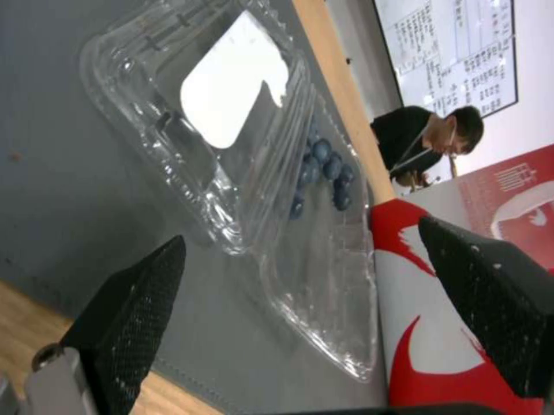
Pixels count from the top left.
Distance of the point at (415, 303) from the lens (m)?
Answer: 0.38
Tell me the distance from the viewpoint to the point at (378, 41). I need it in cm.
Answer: 263
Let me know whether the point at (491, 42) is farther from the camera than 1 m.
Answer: Yes.
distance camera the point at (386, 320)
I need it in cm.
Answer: 40
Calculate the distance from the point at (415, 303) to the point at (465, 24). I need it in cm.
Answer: 258
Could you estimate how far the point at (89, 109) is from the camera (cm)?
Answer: 11
